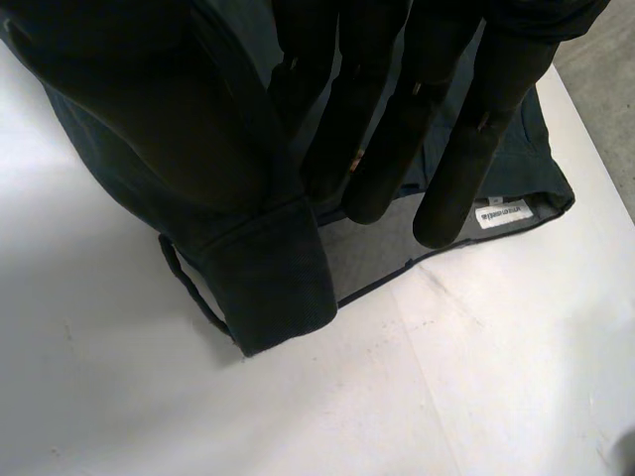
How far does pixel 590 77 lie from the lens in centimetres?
58.1

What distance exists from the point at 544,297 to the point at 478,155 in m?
0.26

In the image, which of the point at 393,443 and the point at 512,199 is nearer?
the point at 393,443

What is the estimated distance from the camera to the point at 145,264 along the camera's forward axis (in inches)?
6.38

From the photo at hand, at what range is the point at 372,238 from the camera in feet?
0.76

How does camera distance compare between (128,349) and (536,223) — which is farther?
(536,223)

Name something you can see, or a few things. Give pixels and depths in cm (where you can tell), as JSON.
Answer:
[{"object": "white label", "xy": [501, 212], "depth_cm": 32.1}, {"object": "waistband", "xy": [283, 277]}]

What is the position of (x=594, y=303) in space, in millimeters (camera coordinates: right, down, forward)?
(273, 67, 377)

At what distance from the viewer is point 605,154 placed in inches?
22.79

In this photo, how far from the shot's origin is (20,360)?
0.442 feet

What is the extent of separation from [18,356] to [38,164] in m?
0.07

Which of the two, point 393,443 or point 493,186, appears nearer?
point 393,443

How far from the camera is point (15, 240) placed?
0.470 ft

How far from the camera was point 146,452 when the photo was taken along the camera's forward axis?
0.14 m

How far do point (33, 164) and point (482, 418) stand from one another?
27.0 cm

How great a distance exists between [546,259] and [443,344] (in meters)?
0.17

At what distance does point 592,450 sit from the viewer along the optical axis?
0.29 meters

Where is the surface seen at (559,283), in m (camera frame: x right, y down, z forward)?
(0.219, 0.043, 0.347)
